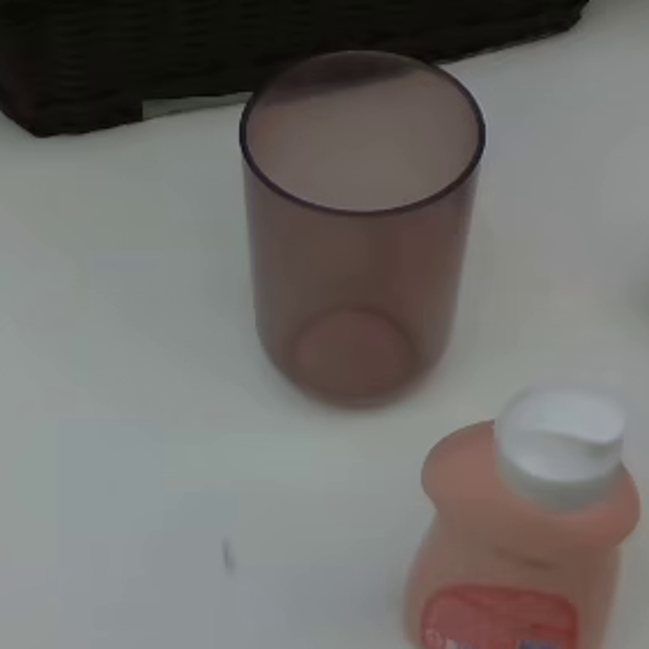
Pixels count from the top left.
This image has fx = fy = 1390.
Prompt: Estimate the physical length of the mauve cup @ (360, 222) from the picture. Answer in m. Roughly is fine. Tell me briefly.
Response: The estimate for the length of the mauve cup @ (360, 222) is 0.11m.

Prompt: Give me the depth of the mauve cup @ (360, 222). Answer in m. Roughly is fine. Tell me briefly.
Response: The mauve cup @ (360, 222) is at a depth of 0.37m.

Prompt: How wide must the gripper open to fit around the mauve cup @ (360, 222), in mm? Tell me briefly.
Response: The real-world width of the mauve cup @ (360, 222) is close to 63mm.

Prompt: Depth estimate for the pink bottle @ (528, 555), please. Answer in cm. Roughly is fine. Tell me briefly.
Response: From the lens, the pink bottle @ (528, 555) is about 33cm away.

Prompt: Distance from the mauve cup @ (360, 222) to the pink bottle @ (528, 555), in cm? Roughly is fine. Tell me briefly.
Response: distance from the pink bottle @ (528, 555) to the mauve cup @ (360, 222) is roughly 10cm

